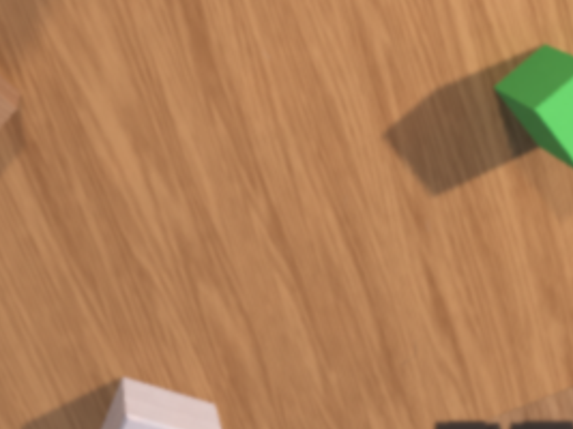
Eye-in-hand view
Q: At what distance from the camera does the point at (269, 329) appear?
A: Close to 0.499 m.
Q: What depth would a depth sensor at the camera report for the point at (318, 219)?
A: It's 0.486 m away.
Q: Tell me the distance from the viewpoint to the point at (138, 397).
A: Estimated at 0.479 m.
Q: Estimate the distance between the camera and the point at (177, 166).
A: Depth: 0.466 m.
